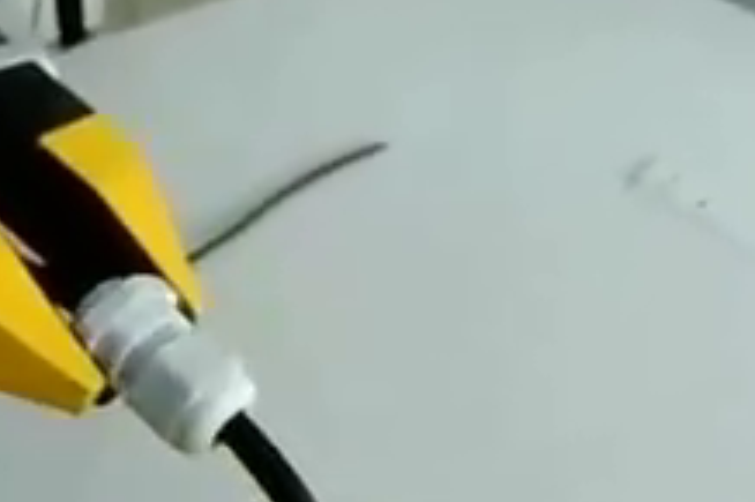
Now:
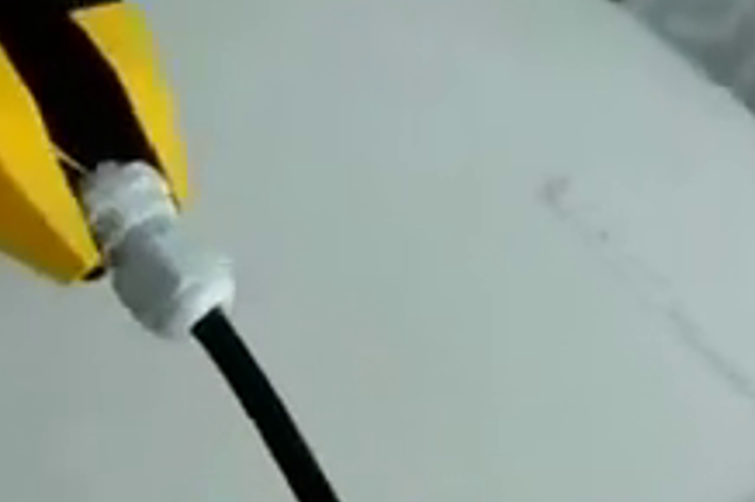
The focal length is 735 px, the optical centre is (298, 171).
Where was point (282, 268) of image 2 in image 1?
[387, 327]
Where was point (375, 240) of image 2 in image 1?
[473, 273]
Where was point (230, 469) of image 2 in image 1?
out of view
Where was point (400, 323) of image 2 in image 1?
[518, 354]
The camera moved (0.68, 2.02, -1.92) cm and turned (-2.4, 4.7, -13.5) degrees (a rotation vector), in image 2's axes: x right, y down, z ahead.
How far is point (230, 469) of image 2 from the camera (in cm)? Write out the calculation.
Same point in image 1: out of view, so can't triangulate
Estimated depth ≈ 32.7 cm
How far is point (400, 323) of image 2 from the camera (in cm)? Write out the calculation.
Same point in image 1: (518, 354)
Lens distortion: too large to triangulate
Estimated depth ≈ 43.5 cm
